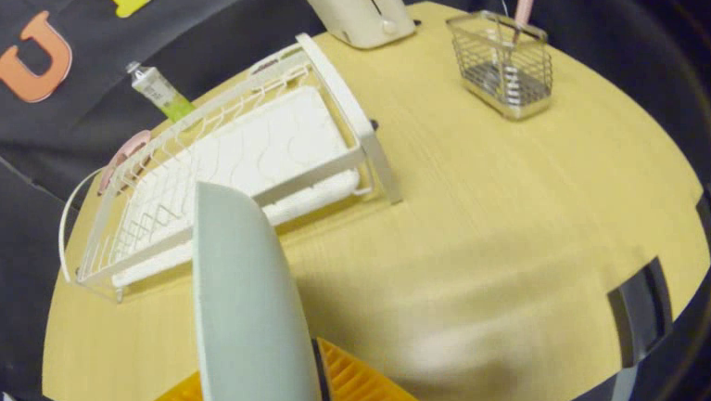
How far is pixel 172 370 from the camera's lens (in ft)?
0.682

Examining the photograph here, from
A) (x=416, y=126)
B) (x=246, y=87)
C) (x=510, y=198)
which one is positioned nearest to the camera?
(x=510, y=198)

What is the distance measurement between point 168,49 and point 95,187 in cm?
52.7

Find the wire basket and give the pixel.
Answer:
[503,68]

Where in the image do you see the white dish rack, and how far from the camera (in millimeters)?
[234, 164], 376 millimeters

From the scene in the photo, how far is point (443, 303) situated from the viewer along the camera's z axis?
0.193m

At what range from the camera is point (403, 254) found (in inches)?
9.06

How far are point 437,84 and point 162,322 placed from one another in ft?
1.575

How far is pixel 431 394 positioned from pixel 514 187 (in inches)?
7.69

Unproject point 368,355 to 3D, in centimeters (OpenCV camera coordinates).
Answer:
(1.5, 12.1, 18.2)

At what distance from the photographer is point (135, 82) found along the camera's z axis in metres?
0.417

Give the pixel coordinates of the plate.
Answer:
(247,350)

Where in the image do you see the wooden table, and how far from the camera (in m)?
[502,257], 0.200 m

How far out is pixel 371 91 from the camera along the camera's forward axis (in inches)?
15.89

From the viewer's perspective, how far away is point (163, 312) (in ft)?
0.861

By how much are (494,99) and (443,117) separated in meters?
0.069

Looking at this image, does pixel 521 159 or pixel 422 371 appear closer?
pixel 422 371

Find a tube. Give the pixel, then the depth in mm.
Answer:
[161,92], 458 mm

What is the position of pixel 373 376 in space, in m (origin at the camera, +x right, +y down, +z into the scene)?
(0.011, 0.079, 0.100)

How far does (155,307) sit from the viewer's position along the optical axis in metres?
0.270

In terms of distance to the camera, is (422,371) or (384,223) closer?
(422,371)

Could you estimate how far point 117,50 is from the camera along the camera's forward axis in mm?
517
